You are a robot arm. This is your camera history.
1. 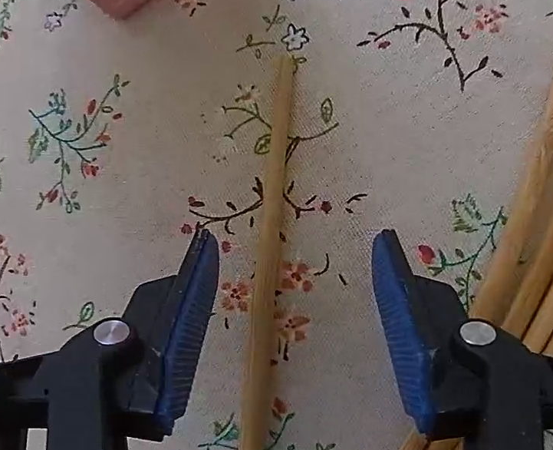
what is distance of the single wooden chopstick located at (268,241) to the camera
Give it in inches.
5.8 in.
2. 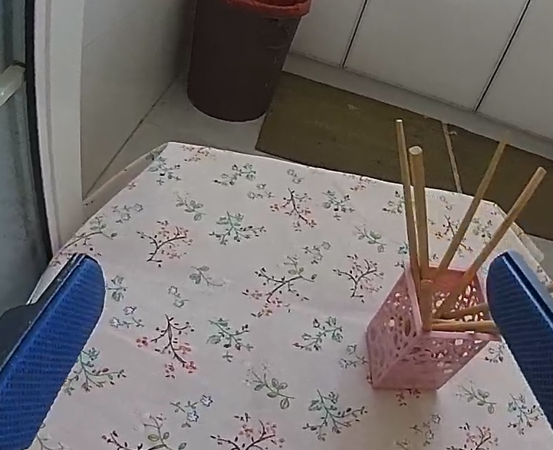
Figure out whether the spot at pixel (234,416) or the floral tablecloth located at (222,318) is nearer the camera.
The spot at pixel (234,416).
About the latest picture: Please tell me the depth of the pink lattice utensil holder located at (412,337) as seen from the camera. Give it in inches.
14.0 in.
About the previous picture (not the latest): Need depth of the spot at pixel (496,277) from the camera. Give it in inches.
5.1 in.
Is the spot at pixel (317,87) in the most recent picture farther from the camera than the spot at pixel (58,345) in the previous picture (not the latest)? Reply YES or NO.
YES.
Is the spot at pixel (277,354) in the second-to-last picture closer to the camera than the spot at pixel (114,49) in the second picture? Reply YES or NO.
YES.
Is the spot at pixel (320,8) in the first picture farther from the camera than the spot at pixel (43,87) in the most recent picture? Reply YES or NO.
NO.
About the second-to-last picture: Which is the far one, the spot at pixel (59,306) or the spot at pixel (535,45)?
The spot at pixel (59,306).
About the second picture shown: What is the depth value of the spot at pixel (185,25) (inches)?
41.0 in.
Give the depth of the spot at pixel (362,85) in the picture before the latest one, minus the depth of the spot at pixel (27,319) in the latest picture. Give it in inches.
2.3 in.
